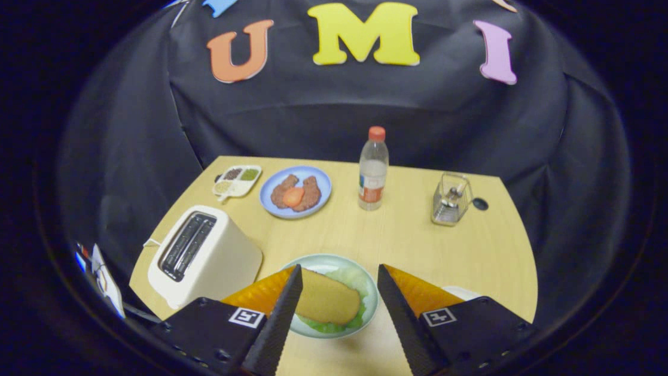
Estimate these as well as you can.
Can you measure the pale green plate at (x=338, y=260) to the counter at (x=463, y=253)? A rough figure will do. 11 inches.
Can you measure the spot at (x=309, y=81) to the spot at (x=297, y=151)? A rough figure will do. 13 inches.
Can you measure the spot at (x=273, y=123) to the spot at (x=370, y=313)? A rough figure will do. 30 inches.
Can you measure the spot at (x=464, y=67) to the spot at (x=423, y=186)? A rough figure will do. 20 inches.
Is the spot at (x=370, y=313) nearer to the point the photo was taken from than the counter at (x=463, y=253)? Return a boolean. True
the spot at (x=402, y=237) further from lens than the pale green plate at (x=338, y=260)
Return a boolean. True
